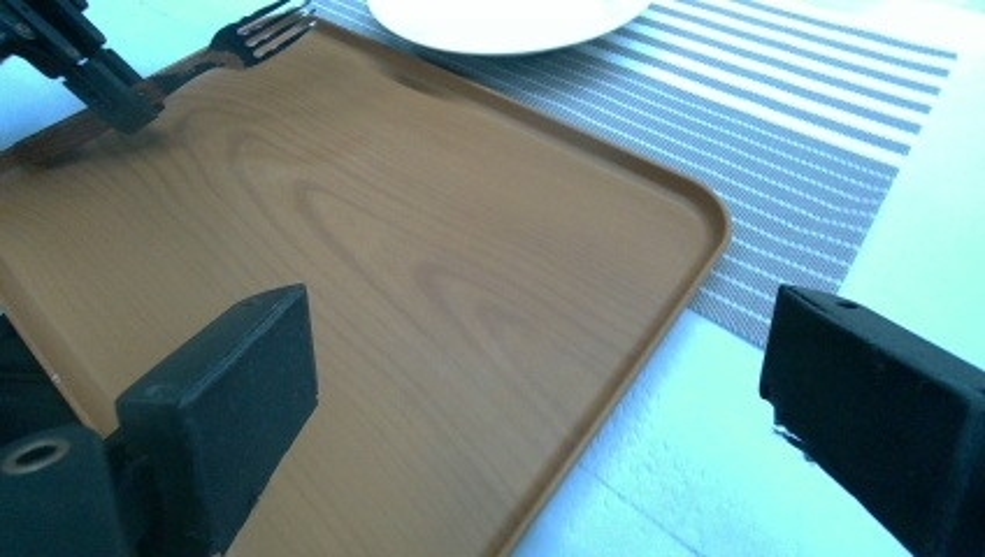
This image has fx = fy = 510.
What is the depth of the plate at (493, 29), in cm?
33.8
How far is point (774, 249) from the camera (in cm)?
24.5
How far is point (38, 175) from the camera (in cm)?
30.8
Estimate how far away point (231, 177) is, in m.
0.30
